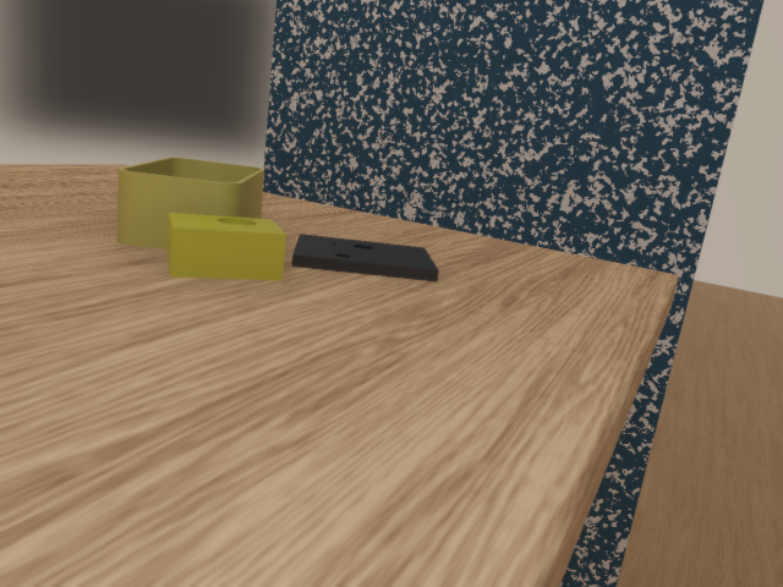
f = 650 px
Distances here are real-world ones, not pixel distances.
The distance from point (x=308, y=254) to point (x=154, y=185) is 4.0 inches.
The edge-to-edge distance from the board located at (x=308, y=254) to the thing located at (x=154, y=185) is 1.4 inches.
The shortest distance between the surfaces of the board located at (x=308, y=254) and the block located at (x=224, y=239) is 0.5 inches.
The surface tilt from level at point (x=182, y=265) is 90 deg.
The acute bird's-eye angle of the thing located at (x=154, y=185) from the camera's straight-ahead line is 5 deg.
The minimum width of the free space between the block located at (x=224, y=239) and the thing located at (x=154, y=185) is 0.5 inches.
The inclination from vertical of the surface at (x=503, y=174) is 0 deg.
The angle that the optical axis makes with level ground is 15 deg.
